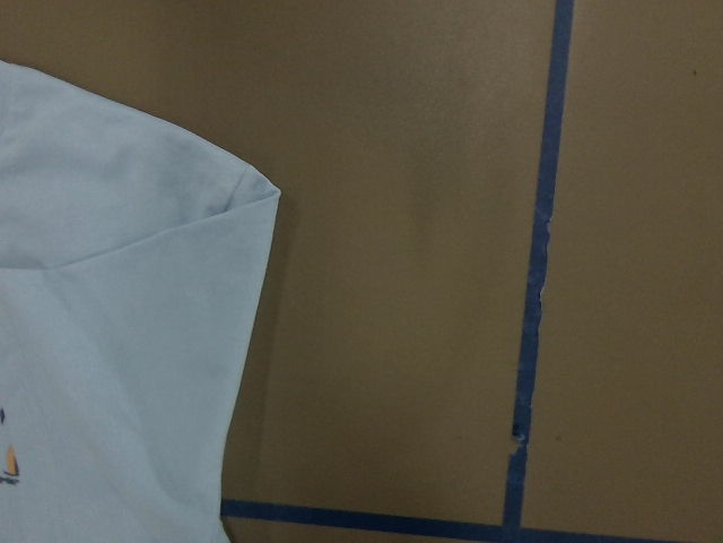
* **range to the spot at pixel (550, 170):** 29.1 centimetres
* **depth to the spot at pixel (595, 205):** 28.8 centimetres
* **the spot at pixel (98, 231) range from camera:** 29.6 centimetres
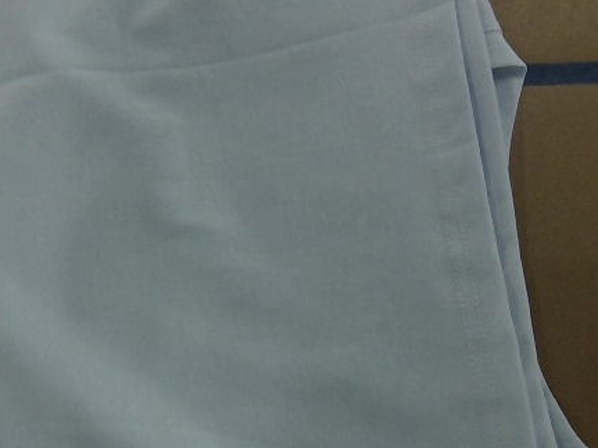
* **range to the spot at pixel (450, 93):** 28.8 centimetres
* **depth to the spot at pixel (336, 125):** 29.4 centimetres
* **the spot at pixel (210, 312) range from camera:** 28.7 centimetres
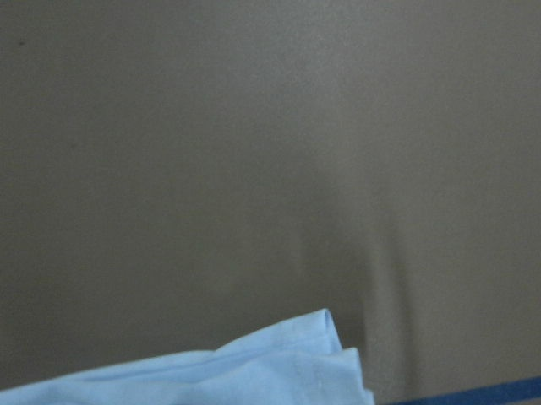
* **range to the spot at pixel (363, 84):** 18.2 centimetres
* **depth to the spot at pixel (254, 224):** 17.3 centimetres
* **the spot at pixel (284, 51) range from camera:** 18.0 centimetres
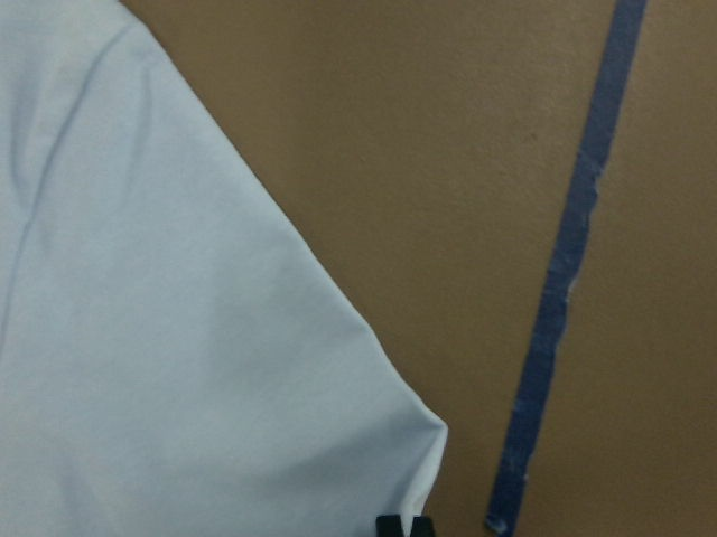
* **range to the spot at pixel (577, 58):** 17.7 centimetres
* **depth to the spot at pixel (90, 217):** 18.7 centimetres
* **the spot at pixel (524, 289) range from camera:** 17.4 centimetres
